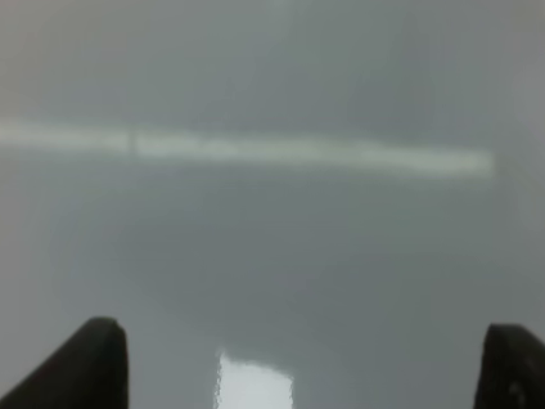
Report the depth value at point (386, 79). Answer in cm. ~29 centimetres.
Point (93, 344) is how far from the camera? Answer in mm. ~109 millimetres.
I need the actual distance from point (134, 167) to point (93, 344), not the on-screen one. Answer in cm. ~18 centimetres.
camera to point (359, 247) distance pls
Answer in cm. ~28 centimetres.
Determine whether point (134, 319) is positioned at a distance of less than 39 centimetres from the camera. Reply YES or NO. YES.
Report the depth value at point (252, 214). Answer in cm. ~28 centimetres.
